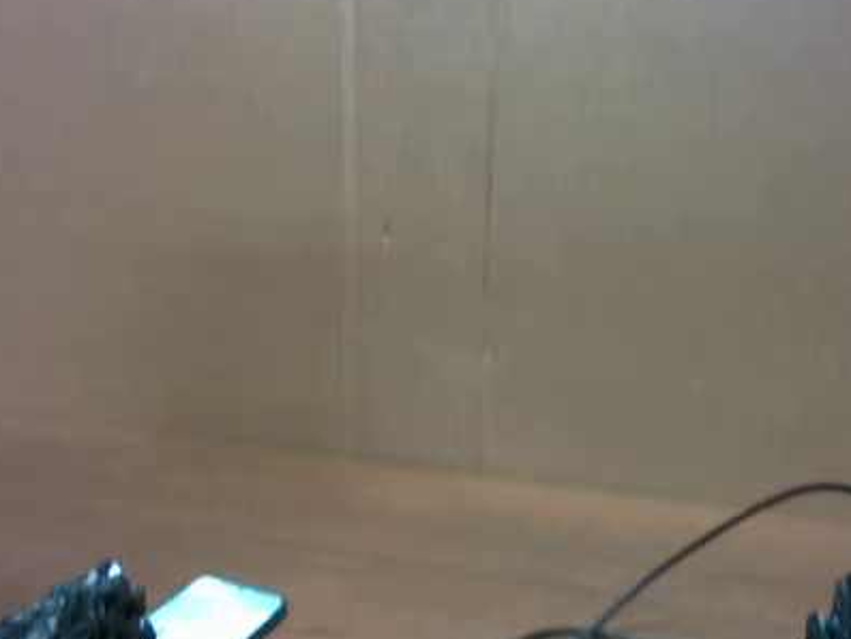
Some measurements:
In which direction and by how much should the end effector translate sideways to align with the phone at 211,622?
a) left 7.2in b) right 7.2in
a)
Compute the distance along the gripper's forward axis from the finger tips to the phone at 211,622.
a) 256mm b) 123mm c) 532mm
a)
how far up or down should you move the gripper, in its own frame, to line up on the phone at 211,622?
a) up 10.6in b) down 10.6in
b)
